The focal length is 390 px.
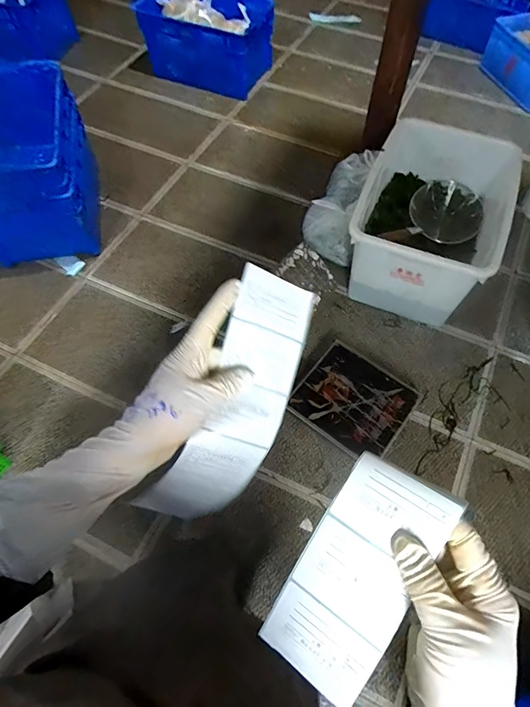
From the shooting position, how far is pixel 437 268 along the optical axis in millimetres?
1243

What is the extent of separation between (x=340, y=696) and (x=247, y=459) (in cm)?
18.2

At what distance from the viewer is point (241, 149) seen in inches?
76.87

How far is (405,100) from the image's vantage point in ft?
7.601

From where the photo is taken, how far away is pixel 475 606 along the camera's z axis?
0.691ft

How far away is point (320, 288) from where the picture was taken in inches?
42.23

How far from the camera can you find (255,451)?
350 millimetres

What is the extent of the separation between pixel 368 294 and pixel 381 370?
0.333 metres

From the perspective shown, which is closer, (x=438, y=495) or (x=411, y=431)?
(x=438, y=495)

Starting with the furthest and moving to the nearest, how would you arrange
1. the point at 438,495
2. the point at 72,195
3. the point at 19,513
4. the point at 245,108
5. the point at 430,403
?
1. the point at 245,108
2. the point at 72,195
3. the point at 430,403
4. the point at 19,513
5. the point at 438,495

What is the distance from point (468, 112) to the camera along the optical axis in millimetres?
2147

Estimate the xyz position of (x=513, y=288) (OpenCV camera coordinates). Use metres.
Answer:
(0.998, -0.258, 1.525)

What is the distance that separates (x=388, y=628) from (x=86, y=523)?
232 mm

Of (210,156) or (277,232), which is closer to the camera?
(277,232)

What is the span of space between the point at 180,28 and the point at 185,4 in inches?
7.91

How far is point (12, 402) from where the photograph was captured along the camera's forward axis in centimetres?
142.5

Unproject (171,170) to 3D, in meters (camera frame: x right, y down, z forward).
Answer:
(-0.435, -0.861, 1.940)

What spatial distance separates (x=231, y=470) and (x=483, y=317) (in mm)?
1548

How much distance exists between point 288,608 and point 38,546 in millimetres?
185

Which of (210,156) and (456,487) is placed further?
(210,156)

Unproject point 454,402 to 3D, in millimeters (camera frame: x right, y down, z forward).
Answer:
(677, 176, 1340)

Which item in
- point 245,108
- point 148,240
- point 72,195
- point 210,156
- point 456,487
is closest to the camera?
point 456,487

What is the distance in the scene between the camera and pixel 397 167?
168.6cm
